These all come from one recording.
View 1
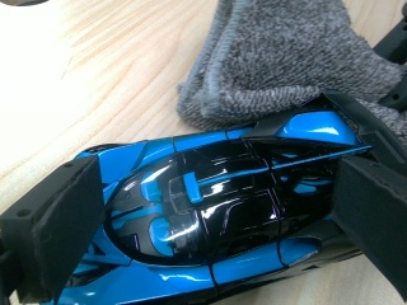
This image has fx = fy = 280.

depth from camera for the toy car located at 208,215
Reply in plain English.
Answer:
It's about 92mm away.
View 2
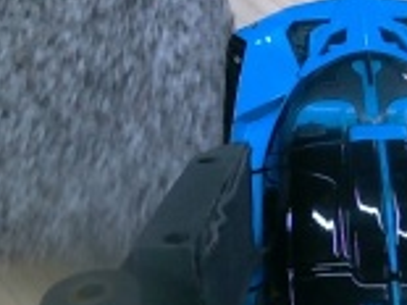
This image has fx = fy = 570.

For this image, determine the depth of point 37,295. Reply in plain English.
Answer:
Roughly 139mm.
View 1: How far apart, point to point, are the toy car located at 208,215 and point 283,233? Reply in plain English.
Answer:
~27mm
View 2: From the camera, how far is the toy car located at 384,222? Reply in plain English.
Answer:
Close to 93mm.
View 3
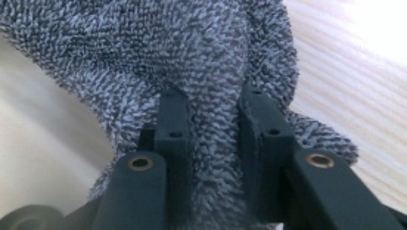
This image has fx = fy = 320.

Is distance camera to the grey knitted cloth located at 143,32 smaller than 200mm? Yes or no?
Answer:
Yes.
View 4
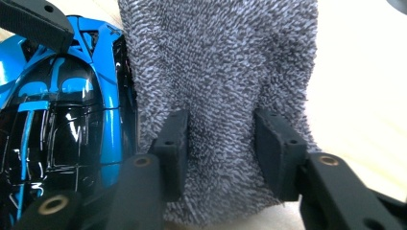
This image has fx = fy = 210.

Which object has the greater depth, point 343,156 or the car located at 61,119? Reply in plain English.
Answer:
Point 343,156 is more distant.
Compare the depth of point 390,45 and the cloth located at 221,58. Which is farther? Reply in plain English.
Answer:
Point 390,45 is more distant.
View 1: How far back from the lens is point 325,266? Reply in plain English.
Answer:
It's about 117mm away.
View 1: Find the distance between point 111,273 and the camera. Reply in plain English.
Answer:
Around 87mm.
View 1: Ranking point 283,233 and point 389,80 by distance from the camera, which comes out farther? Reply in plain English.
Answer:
Point 389,80, it's more distant.
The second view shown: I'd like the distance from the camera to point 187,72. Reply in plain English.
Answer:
I'd estimate 137mm.
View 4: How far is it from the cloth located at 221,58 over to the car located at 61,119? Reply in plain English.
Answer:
About 68mm.
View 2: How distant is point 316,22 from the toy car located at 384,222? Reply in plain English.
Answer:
Best guess: 67mm.
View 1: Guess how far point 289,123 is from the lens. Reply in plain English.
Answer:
Maybe 124mm.
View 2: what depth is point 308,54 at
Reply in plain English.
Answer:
Approximately 136mm.
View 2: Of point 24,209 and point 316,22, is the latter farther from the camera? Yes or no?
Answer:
Yes.
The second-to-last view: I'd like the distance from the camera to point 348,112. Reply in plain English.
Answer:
175mm.
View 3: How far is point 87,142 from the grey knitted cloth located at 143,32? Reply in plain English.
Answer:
They're about 83mm apart.
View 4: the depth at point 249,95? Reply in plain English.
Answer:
Estimated at 82mm.
